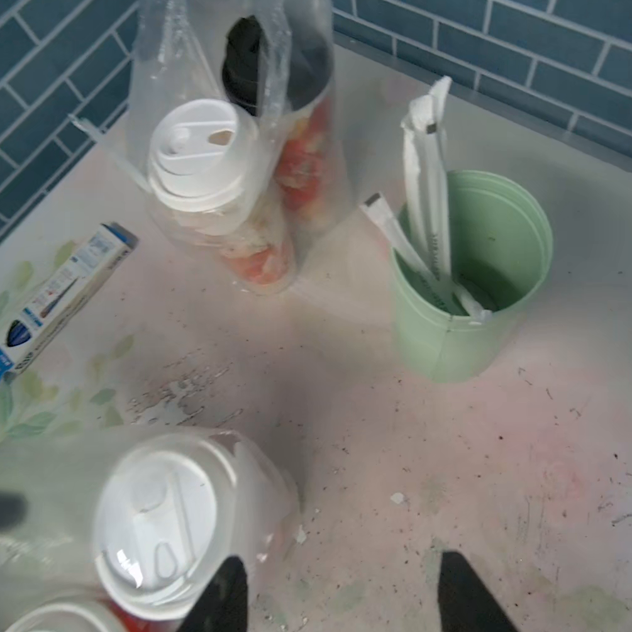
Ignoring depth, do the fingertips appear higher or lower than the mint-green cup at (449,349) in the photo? lower
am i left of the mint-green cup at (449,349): yes
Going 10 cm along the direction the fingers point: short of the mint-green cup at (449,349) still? yes
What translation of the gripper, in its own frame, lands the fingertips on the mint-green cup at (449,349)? right: 8.8 cm / down: 7.0 cm / forward: 22.4 cm
